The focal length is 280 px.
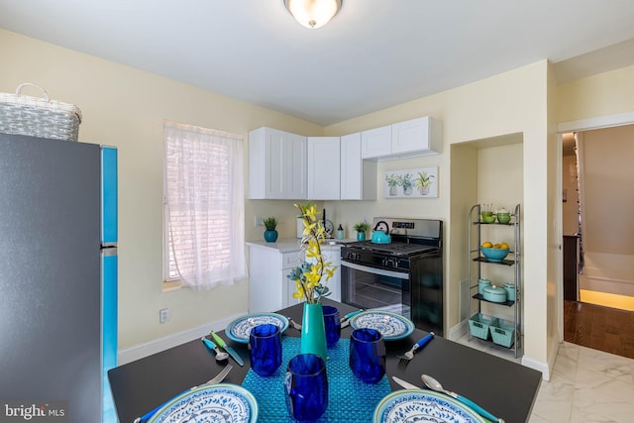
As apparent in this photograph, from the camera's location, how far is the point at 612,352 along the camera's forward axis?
8.08 feet

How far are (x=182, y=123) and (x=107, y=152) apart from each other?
1553mm

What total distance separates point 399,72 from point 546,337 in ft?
7.82

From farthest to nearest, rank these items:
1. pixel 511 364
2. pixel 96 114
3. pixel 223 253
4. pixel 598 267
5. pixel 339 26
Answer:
1. pixel 598 267
2. pixel 223 253
3. pixel 96 114
4. pixel 339 26
5. pixel 511 364

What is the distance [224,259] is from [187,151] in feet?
3.65

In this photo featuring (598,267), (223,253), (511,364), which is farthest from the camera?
(598,267)

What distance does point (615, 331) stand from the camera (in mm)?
2859

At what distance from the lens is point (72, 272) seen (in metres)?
1.09

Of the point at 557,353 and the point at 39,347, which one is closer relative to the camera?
the point at 39,347

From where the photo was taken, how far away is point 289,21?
1711 millimetres

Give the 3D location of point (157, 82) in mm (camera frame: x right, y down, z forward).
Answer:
(-1389, -1118, 2445)

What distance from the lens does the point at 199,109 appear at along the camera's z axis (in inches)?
106

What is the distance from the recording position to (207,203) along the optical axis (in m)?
2.74

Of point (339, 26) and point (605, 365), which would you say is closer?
point (339, 26)

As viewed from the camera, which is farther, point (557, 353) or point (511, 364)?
point (557, 353)

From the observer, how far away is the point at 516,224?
248 cm

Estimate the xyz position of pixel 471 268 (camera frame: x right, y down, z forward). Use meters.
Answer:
(1.63, 0.61, 2.99)

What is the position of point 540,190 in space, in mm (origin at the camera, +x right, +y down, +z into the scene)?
(1710, -159, 2156)

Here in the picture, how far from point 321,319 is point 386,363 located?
0.27 metres

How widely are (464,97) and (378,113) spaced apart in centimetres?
94

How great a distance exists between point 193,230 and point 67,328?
5.28 ft

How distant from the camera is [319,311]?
863mm

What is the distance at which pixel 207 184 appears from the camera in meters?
2.75
